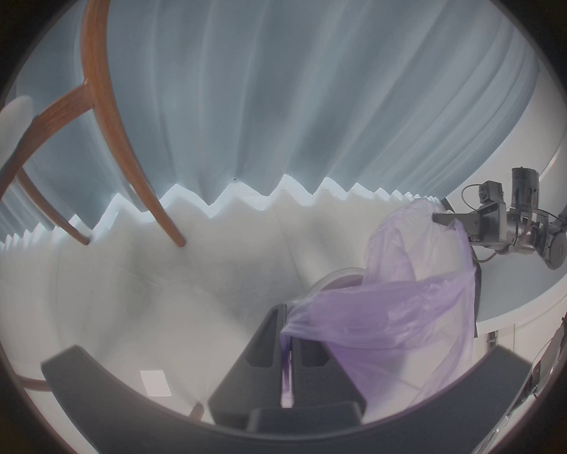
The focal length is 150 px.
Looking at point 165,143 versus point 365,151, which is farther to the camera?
point 365,151

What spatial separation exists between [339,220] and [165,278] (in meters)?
0.618

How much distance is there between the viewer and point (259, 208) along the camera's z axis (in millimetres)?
514

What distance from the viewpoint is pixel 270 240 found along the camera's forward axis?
18.34 inches

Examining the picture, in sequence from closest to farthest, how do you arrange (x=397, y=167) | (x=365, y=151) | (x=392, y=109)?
(x=392, y=109) → (x=365, y=151) → (x=397, y=167)

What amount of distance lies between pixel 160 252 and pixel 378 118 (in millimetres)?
783

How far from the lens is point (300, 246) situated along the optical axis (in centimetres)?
48.7

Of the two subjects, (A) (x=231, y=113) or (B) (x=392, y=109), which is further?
(B) (x=392, y=109)

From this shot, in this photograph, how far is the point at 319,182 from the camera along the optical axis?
529mm

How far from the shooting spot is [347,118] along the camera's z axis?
33.4 cm

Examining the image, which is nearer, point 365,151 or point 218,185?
point 218,185

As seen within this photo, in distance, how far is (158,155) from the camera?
29.3cm

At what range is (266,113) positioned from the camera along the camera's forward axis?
28.8 cm

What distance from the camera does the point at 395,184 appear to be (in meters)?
0.755

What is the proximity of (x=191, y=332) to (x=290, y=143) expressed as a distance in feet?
1.672

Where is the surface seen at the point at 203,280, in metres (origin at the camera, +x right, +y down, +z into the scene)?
(-0.202, 0.133, 0.352)

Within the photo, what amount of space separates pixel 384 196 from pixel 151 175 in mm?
1097

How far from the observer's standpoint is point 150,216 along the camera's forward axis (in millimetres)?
381

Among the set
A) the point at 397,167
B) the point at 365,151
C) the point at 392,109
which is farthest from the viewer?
the point at 397,167

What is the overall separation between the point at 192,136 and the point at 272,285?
0.404 m

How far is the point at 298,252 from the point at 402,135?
598mm

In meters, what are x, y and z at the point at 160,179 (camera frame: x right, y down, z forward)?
(-0.351, -0.137, 0.355)

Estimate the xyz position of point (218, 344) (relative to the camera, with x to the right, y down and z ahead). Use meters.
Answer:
(-0.151, 0.271, 0.285)
